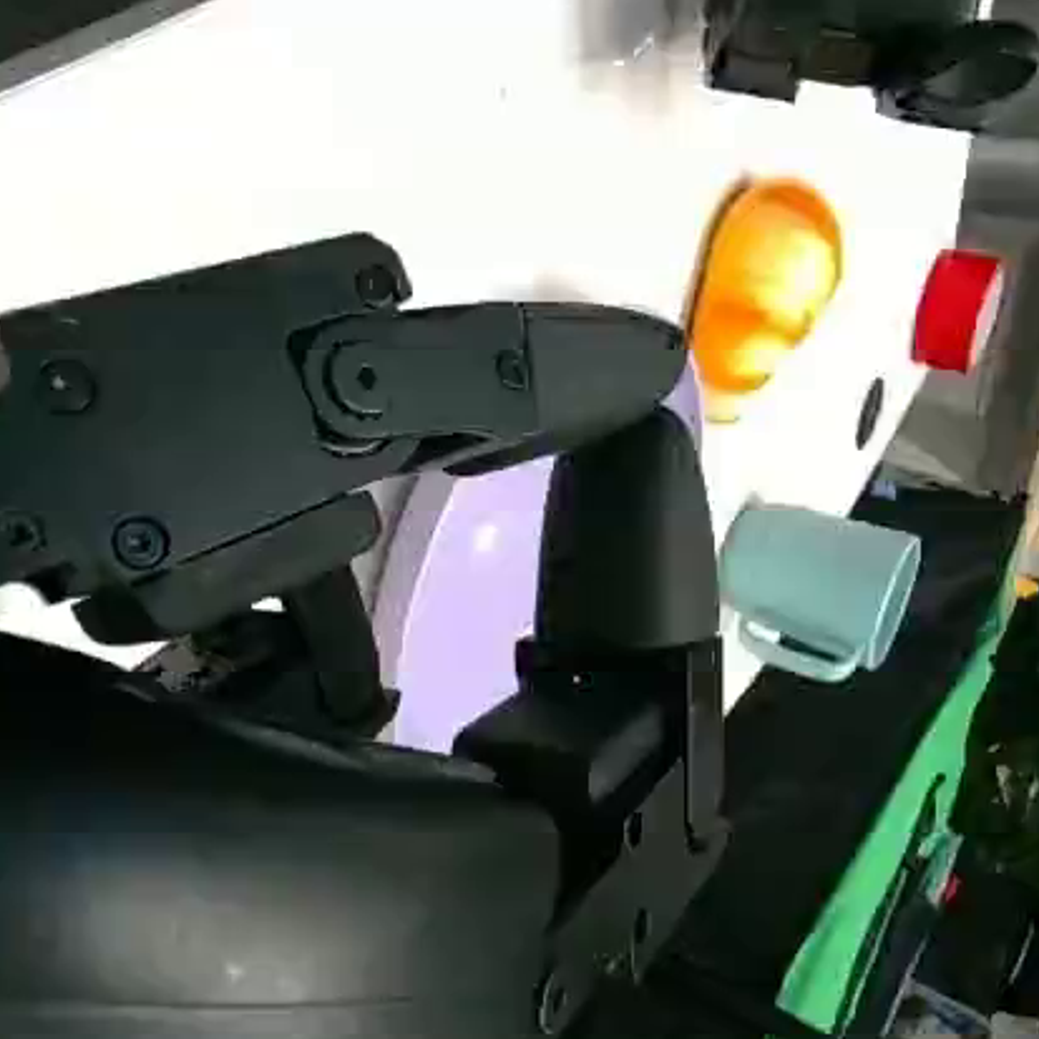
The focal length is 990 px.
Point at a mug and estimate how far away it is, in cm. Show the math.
Position in the image: (813, 594)
Opposite edges: (792, 673), (830, 516)
Size in the image = sqrt((830 - 792)**2 + (673 - 516)**2) = 162 px
True size ~ 8.9 cm
Distance = focal length * true size / size in the image = 990 * 8.9 / 162 = 54.4 cm
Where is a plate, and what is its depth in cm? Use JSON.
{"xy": [476, 567], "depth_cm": 33.8}
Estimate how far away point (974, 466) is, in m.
2.26
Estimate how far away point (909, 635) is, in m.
1.08
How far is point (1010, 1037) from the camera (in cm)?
391.8
